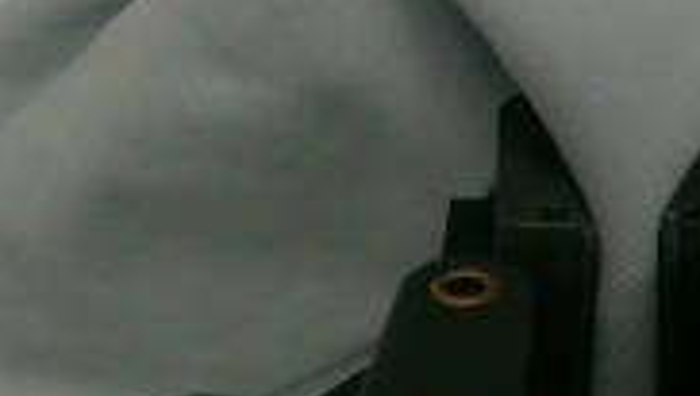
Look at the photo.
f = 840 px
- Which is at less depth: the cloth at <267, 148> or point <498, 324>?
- point <498, 324>
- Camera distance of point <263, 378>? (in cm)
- about 19.0 centimetres
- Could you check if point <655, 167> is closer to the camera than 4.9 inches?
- yes
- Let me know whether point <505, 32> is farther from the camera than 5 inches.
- no
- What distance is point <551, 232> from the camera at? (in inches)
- about 3.2 inches
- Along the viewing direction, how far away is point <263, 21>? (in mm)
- about 138 millimetres
